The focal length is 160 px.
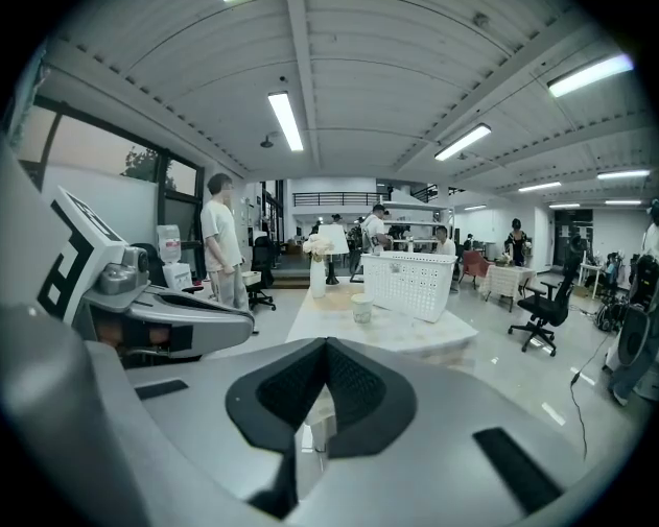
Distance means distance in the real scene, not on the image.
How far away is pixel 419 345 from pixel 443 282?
0.21m

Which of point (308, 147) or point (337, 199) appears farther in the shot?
point (337, 199)

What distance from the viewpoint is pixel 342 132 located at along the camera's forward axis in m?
2.20

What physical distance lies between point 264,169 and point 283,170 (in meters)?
0.51

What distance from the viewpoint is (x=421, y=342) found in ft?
1.26

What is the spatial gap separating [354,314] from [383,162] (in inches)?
155.91

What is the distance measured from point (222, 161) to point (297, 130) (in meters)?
1.92

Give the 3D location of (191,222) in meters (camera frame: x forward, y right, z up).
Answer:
(2.319, -2.540, 0.745)

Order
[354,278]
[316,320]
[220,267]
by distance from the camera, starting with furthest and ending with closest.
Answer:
[220,267] → [354,278] → [316,320]

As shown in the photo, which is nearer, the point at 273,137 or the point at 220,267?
the point at 220,267

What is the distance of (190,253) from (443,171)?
19.568 ft

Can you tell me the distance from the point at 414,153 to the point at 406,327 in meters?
3.42

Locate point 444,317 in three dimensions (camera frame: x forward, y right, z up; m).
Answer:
(0.490, 0.423, -0.201)

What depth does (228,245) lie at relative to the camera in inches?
56.65

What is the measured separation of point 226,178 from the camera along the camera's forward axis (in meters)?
1.32

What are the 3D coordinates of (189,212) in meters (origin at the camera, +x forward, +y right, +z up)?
(2.223, -2.526, 0.918)

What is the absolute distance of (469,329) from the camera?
1.306 ft

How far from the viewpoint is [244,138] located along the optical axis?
2.13 m

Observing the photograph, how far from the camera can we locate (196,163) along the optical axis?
211.5cm

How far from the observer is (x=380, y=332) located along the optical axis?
0.45m

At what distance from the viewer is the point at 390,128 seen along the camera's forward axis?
2016 mm

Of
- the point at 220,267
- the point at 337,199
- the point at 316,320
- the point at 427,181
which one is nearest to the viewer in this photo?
the point at 316,320

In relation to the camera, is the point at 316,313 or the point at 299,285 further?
the point at 299,285
